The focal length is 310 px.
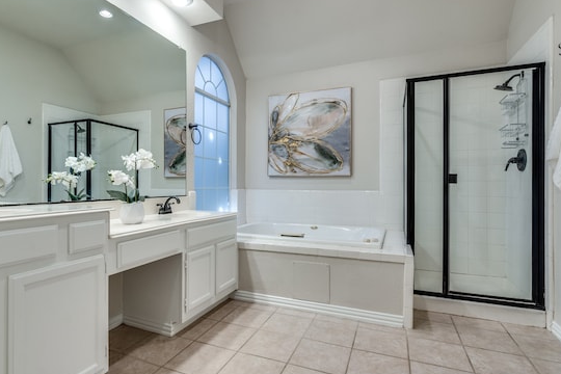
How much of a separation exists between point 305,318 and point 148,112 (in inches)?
78.2

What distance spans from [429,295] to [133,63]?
9.79ft

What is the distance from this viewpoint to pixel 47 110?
1609 mm

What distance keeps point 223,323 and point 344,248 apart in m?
1.08

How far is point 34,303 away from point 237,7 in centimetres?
328

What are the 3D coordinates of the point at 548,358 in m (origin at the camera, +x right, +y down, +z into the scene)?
(1.57, 1.01, 1.97)

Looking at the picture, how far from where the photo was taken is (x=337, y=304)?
2.48 metres

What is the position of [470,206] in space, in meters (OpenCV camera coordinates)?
(1.69, 0.17, 2.91)

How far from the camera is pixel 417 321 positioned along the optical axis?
244 centimetres

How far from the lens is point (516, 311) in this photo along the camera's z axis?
244 centimetres

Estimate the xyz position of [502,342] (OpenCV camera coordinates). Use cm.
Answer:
(145, 102, 216)

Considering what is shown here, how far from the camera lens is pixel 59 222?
1.23 m

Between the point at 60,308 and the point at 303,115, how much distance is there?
305 cm

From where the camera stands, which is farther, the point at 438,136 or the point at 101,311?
the point at 438,136

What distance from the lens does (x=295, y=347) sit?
6.53 feet

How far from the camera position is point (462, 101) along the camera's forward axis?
2.84 m

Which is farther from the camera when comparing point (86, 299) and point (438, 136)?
point (438, 136)

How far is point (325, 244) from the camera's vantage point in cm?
260

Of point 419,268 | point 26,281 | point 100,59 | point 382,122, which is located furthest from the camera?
point 382,122

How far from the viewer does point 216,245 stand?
239 cm

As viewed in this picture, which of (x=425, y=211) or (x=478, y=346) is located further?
(x=425, y=211)

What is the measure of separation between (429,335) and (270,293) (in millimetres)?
1197

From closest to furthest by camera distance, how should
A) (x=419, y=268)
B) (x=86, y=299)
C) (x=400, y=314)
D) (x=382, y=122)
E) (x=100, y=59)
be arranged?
(x=86, y=299)
(x=100, y=59)
(x=400, y=314)
(x=419, y=268)
(x=382, y=122)
